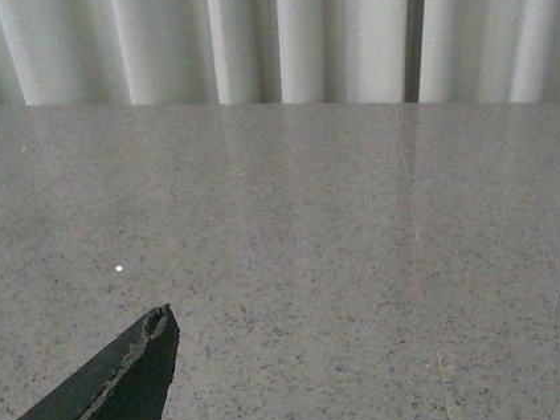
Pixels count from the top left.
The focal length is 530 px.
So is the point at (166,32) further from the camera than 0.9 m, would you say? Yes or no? no
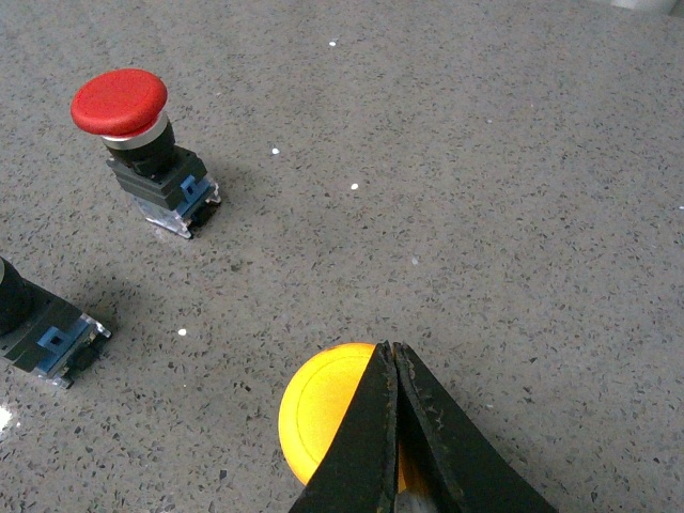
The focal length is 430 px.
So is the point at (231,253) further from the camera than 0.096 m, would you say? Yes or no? yes
